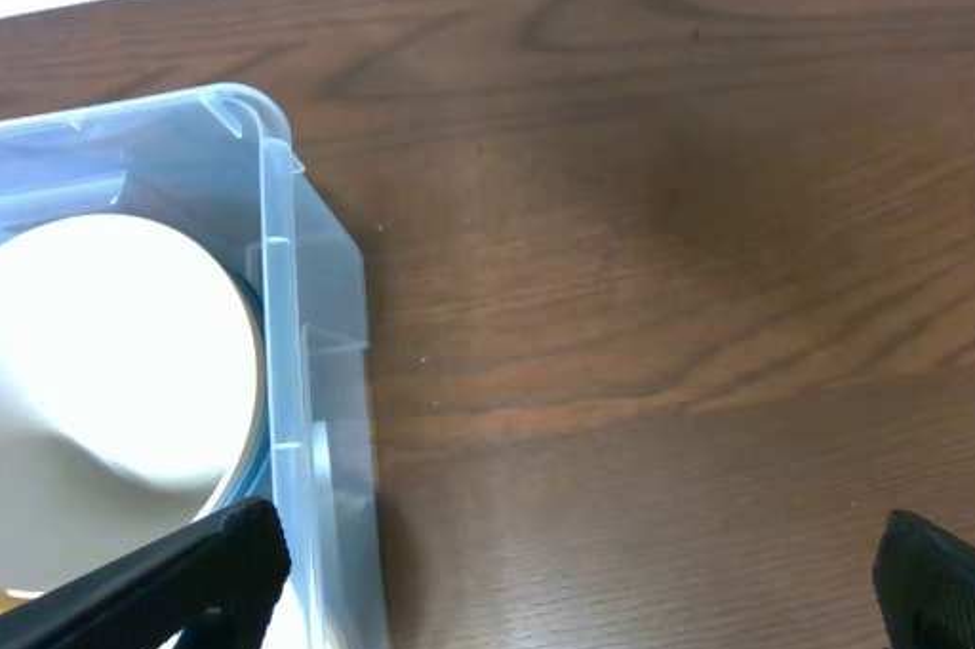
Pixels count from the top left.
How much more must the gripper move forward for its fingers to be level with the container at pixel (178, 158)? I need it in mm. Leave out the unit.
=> 218
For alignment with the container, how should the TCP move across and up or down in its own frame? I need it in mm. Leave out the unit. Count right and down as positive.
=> -183, -26
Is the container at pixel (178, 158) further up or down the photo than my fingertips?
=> up
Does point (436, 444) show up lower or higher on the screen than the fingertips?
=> higher
